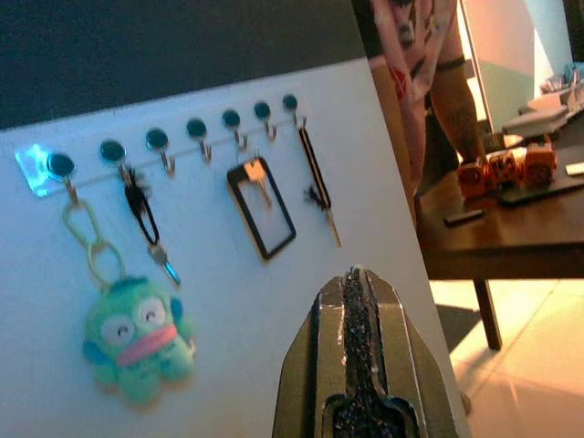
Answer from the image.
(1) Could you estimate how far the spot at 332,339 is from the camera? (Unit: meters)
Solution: 0.080 meters
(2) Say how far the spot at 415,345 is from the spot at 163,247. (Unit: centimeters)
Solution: 23.7 centimeters
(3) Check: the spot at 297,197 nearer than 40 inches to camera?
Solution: yes
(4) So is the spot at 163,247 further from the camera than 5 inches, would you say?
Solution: yes
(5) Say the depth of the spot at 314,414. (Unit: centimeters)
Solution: 6.7 centimeters
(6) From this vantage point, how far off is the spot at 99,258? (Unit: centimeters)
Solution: 24.9 centimeters
